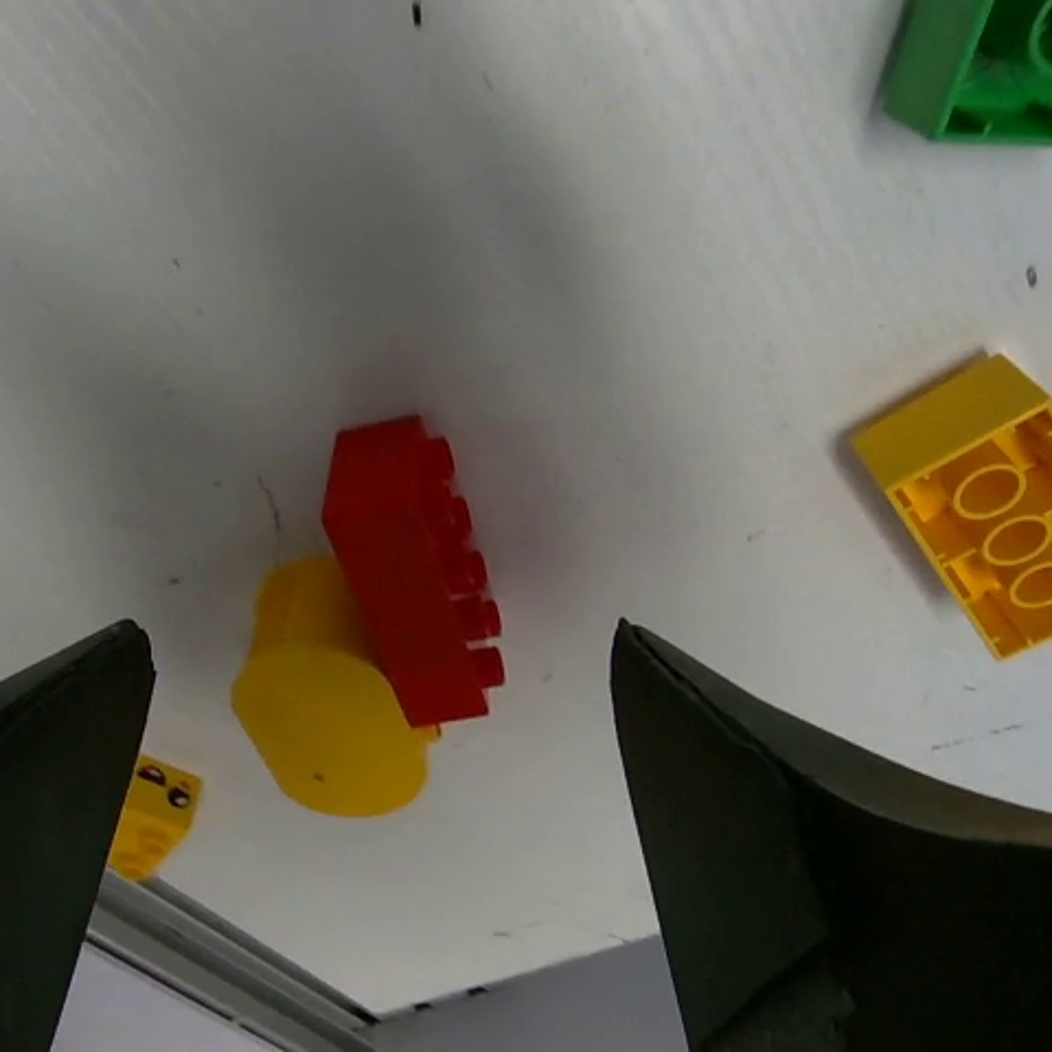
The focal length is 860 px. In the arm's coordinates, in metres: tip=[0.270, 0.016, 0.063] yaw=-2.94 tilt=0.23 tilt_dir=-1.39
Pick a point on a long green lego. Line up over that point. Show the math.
Long green lego: pixel (991, 71)
Spot straight below the gripper: (382, 547)
Error right in the image ≈ 0.094 m
Error up in the image ≈ 0.082 m
Image right, in the arm's axes = (cos(yaw), sin(yaw)) = (cos(-2.94), sin(-2.94)) = (-0.980, -0.200)
Image up, in the arm's axes = (-sin(yaw), cos(yaw)) = (0.200, -0.980)
Move = error right × image right + error up × image up = 0.094 × (-0.980, -0.200) + 0.082 × (0.200, -0.980) = (-0.076, -0.099) m
New position = tip + move = (0.270, 0.016) + (-0.076, -0.099) = (0.194, -0.083) m
Distance to move = √((-0.076)² + (-0.099)²) = 0.125 m
Lined up to begin with (within 0.02 m)? 0.125 ≥ 0.02, so no
